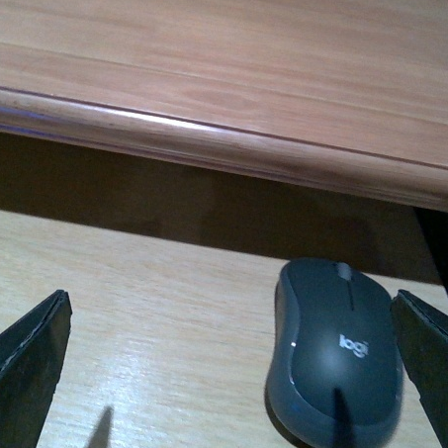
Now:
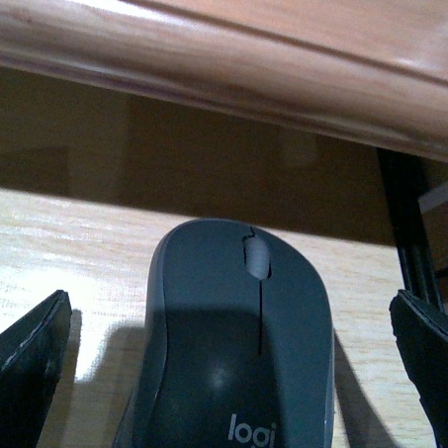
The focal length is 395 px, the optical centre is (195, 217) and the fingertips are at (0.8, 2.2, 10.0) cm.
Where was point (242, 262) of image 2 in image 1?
[336, 273]
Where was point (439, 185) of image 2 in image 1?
out of view
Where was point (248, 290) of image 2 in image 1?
[341, 284]
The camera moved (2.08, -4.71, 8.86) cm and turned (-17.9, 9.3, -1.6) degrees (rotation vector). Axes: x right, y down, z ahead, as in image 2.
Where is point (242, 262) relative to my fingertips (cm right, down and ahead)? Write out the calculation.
Match in image 1: (336, 273)
Lens distortion: small
Without the rotation = (336, 273) rotated by (17.9, -9.3, 1.6) degrees = (267, 151)
Shift in y = 151 − 262 = -111 px
Pixels from centre = 151 − 217 = -66 px
Depth = (focal length × move down − pixels from centre × move ahead) ÷ shift = (395 × (-4.71) − (-66) × 8.86) ÷ (-111) = (-1860.45 − (-584.76)) ÷ (-111) = -1275.69 ÷ (-111) = 11.5 cm
Right of the camera = (x − centre x) × depth ÷ focal length = (242 − 195) × 11.5 ÷ 395 = 1.4 cm
Down from the camera = (y − centre y) × depth ÷ focal length = (262 − 217) × 11.5 ÷ 395 = 1.3 cm
From the fingertips = (right, down, depth) − fingertips = (1.4, 1.3, 11.5) − (0.8, 2.2, 10.0) = (0.6, -0.9, 1.5) cm
Between the fingers? no
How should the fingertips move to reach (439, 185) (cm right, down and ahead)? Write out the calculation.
Match in image 1: out of view, so can't triangulate
Estimated depth ≈ 16.8 cm
Right of the camera = (x − centre x) × depth ÷ focal length = (439 − 195) × 16.8 ÷ 395 = 10.4 cm
Down from the camera = (y − centre y) × depth ÷ focal length = (185 − 217) × 16.8 ÷ 395 = -1.4 cm
From the fingertips = (right, down, depth) − fingertips = (10.4, -1.4, 16.8) − (0.8, 2.2, 10.0) = (9.6, -3.6, 6.8) cm
Between the fingers? no
